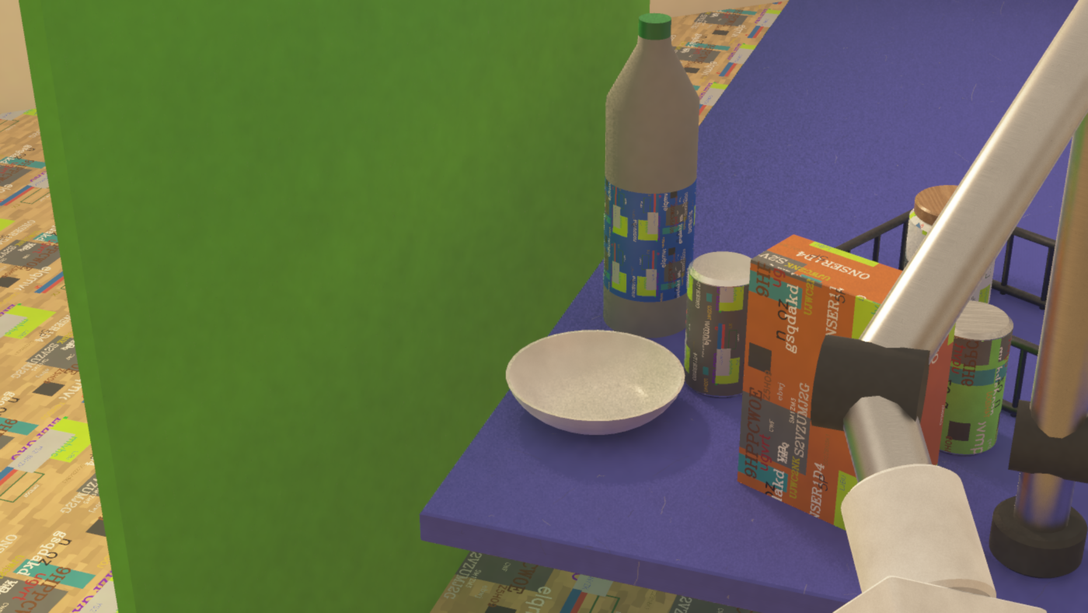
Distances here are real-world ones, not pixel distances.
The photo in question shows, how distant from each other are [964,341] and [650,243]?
327 millimetres

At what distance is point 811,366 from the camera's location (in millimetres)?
1271

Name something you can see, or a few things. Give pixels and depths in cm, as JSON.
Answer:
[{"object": "can", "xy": [716, 324], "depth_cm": 145.2}, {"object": "bottle", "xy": [650, 187], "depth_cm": 151.7}]

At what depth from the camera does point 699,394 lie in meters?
1.498

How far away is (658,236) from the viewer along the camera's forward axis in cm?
154.1

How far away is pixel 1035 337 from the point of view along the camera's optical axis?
5.217 feet

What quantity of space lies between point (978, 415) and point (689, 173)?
1.154 ft

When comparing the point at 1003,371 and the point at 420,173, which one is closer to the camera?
the point at 1003,371

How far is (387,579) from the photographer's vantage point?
2.084 metres

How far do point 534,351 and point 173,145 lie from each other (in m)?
0.374

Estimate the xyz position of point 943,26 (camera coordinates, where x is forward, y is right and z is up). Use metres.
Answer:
(2.431, 0.599, 0.420)

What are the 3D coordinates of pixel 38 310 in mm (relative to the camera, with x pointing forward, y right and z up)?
(3051, -951, -7)

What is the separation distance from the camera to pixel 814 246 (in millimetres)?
1291

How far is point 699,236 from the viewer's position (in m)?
1.794

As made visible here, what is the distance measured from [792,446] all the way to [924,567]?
482 mm

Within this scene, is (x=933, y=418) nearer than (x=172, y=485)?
Yes

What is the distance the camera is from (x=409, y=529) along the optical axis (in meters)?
2.133

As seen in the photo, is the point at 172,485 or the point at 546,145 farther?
the point at 546,145
